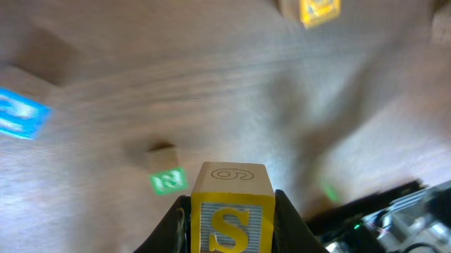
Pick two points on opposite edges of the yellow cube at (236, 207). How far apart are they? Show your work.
Actual span ≈ 2.8 cm
Edge pixels: (192, 207), (274, 207)
Apparent span = 274 − 192 = 82 px
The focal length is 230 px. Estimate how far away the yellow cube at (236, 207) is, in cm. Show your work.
Depth = focal length × actual span / apparent span = 230 × 2.8 / 82 = 7.9 cm
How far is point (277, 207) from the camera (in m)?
0.077
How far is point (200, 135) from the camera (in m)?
0.233
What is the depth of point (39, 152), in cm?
18.8
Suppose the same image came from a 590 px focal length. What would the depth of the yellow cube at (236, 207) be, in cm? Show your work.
Depth = focal length × actual span / apparent span = 590 × 2.8 / 82 = 20.1 cm
